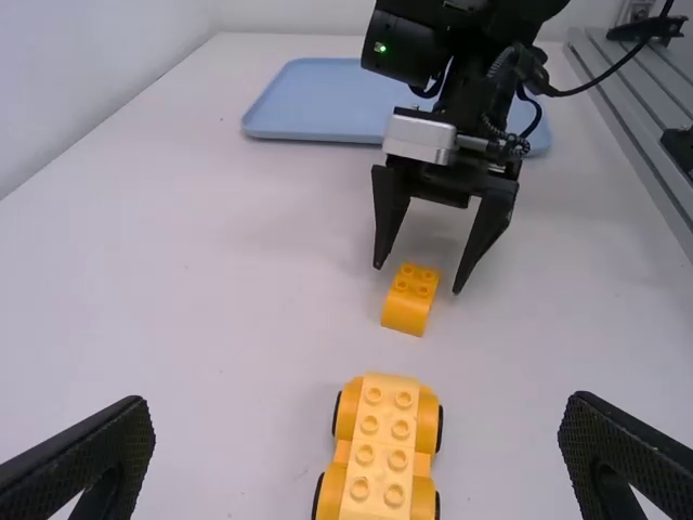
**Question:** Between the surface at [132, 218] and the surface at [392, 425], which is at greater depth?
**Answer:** The surface at [132, 218]

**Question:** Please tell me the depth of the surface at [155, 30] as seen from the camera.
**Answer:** 69 cm

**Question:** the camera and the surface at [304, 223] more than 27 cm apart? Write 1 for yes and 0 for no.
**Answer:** 1

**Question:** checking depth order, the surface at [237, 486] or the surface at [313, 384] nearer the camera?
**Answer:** The surface at [237, 486]

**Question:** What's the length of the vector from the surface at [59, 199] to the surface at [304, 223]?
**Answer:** 27 cm

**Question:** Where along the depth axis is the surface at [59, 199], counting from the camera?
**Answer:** 44 cm

